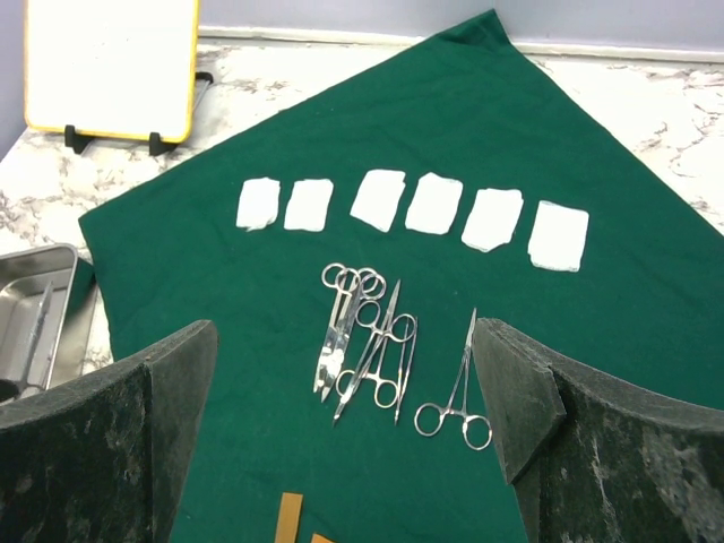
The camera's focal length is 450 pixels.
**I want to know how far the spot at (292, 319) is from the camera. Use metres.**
0.46 m

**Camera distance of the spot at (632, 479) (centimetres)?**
6 cm

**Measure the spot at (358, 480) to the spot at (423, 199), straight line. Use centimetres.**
29 cm

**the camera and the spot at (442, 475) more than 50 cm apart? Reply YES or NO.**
NO

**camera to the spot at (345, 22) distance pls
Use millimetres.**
635 mm

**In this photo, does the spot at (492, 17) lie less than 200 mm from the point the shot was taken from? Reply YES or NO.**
NO

